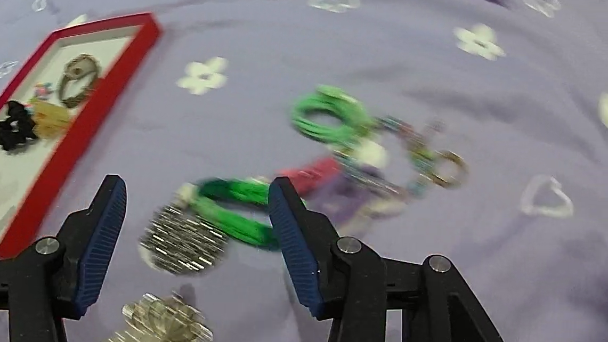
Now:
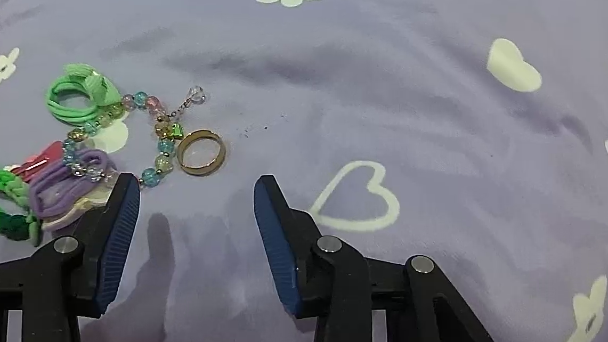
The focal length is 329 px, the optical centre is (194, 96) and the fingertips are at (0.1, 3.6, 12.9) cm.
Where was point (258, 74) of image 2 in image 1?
[479, 112]
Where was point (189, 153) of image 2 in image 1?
[441, 170]
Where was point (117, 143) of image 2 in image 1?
[379, 160]
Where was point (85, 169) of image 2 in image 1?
[374, 183]
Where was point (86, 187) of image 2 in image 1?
[368, 199]
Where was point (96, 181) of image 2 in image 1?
[383, 194]
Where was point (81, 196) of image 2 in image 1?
[362, 206]
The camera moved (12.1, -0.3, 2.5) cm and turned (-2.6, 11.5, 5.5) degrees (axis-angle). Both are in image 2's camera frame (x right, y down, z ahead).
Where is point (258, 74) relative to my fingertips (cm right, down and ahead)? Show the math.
Same point in image 1: (479, 112)
Lens distortion: too large to triangulate
Estimated depth ~ 17.0 cm
Right of the camera = (x - centre x) * depth / focal length = (258 - 194) * 17.0 / 329 = 3.3 cm
Down from the camera = (y - centre y) * depth / focal length = (74 - 96) * 17.0 / 329 = -1.1 cm
From the fingertips = (right, down, depth) - fingertips = (3.3, -1.1, 17.0) - (0.1, 3.6, 12.9) = (3.2, -4.7, 4.1) cm
Between the fingers? no
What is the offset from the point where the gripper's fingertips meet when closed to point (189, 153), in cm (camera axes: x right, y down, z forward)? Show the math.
Same point in image 1: (441, 170)
Lens distortion: too large to triangulate
Estimated depth ~ 15.8 cm
Right of the camera = (x - centre x) * depth / focal length = (189 - 194) * 15.8 / 329 = -0.2 cm
Down from the camera = (y - centre y) * depth / focal length = (153 - 96) * 15.8 / 329 = 2.7 cm
From the fingertips = (right, down, depth) - fingertips = (-0.2, 2.7, 15.8) - (0.1, 3.6, 12.9) = (-0.3, -0.9, 2.9) cm
Between the fingers? no
